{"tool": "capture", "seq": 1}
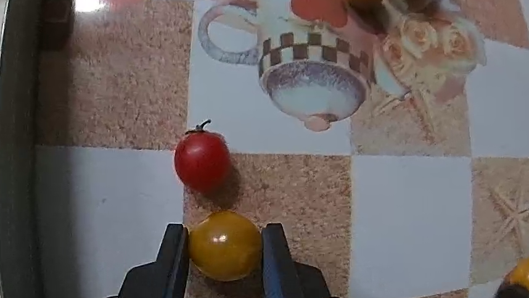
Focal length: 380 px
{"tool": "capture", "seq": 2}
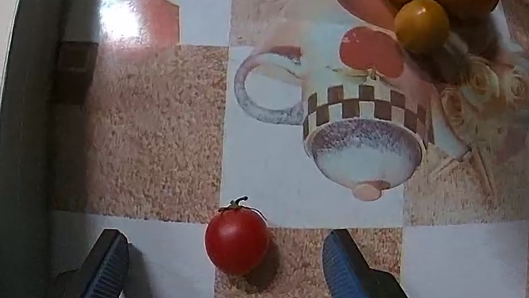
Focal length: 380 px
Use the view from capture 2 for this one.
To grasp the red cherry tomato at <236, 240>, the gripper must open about two centimetres.
